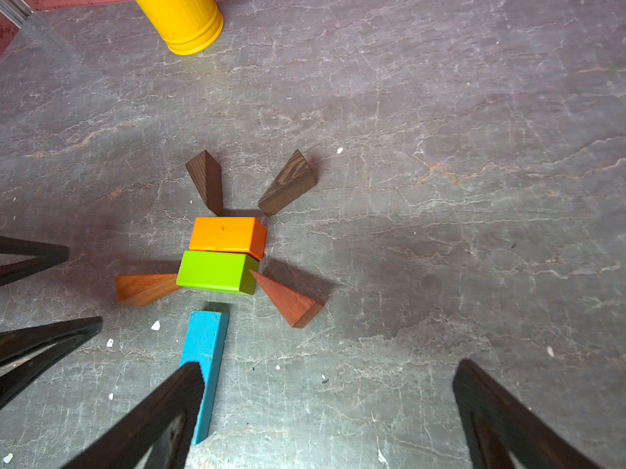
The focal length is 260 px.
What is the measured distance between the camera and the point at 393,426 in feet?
0.626

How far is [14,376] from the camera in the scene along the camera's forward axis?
0.181 metres

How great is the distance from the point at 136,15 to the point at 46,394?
523mm

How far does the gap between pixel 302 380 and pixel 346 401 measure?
0.037 m

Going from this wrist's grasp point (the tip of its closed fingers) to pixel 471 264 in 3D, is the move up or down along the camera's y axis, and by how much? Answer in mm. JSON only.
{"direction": "up", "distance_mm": 26}

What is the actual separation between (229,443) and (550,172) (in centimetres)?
34.2

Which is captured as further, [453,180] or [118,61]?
[118,61]

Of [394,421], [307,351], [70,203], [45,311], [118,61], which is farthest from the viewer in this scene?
[118,61]

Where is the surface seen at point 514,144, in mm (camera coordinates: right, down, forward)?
(189, -79, 237)

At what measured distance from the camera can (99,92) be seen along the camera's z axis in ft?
1.314

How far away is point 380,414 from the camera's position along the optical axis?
7.67 inches

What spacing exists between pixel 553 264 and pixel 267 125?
30.1 centimetres

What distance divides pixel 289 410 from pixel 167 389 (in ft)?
0.518

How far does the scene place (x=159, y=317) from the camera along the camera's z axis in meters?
0.259

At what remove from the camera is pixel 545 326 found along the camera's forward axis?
189mm

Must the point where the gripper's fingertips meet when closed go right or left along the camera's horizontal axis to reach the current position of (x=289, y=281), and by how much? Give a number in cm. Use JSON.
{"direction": "left", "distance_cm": 2.6}

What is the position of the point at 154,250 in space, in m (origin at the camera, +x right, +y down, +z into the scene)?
(-0.167, 0.016, 0.286)

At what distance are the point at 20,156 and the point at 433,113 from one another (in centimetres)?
55.1

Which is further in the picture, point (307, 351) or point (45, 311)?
point (45, 311)

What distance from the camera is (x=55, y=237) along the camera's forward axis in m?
0.323

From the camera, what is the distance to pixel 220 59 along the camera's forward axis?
36.6cm

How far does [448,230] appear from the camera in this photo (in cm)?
22.6

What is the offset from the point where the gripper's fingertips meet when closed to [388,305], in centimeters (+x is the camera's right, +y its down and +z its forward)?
(5.8, 0.6, 12.2)

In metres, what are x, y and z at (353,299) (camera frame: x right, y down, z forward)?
(0.035, 0.051, 0.226)

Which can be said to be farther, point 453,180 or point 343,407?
point 453,180

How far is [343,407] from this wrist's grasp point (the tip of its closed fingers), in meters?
0.130

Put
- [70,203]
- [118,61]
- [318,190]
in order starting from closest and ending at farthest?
[318,190], [70,203], [118,61]
